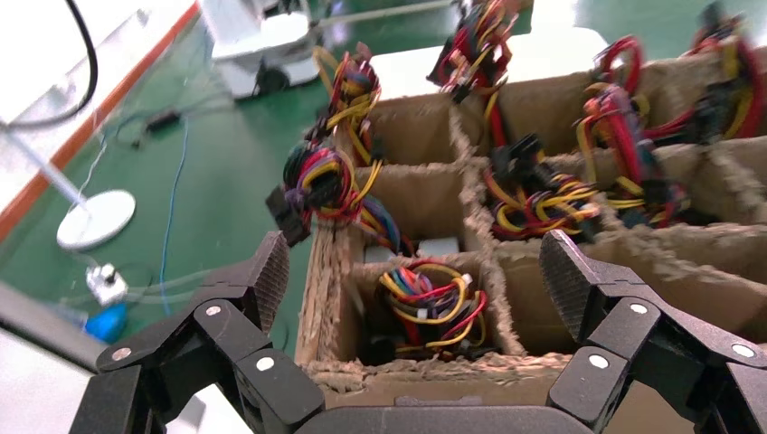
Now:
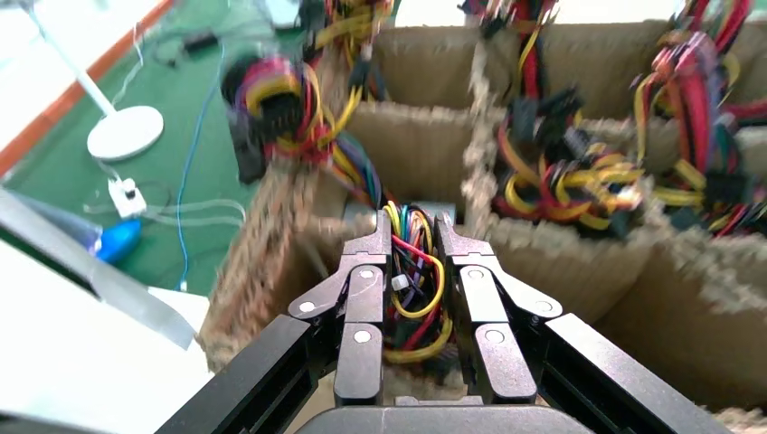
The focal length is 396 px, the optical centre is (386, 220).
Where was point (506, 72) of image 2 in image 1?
[477, 126]
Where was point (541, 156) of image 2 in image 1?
[519, 188]
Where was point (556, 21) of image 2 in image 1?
[507, 82]
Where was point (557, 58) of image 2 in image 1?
[513, 110]
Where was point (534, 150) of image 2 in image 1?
[512, 184]
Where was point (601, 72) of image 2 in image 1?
[549, 116]
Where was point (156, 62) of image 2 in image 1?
[119, 146]
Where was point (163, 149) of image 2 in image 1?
[136, 229]
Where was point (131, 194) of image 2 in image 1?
[110, 280]
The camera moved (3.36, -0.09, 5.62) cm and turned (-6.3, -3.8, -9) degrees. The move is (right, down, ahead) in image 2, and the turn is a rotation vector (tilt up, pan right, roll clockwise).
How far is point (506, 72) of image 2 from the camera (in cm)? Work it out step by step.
In image 1: (477, 126)
Lens distortion: small
Without the rotation = (477, 126) rotated by (6.3, 3.8, 9) degrees = (526, 95)
Parallax in y = 95 - 72 = 23 px
Pixels from centre = 95 - 220 = -125 px
Depth = (focal length * move down - pixels from centre * move ahead) / parallax = (396 * (-0.09) - (-125) * 5.62) / 23 = (-35.64 - (-702.5)) / 23 = 666.86 / 23 = 29.0 cm
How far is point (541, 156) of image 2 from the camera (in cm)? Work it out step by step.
In image 1: (519, 188)
Lens distortion: small
Without the rotation = (519, 188) rotated by (6.3, 3.8, 9) degrees = (558, 167)
Parallax in x = 558 - 541 = 17 px
Pixels from centre = 558 - 386 = 172 px
Depth = (focal length * move right - pixels from centre * move ahead) / parallax = (396 * 3.36 - 172 * 5.62) / 17 = (1330.56 - 966.64) / 17 = 363.92 / 17 = 21.4 cm
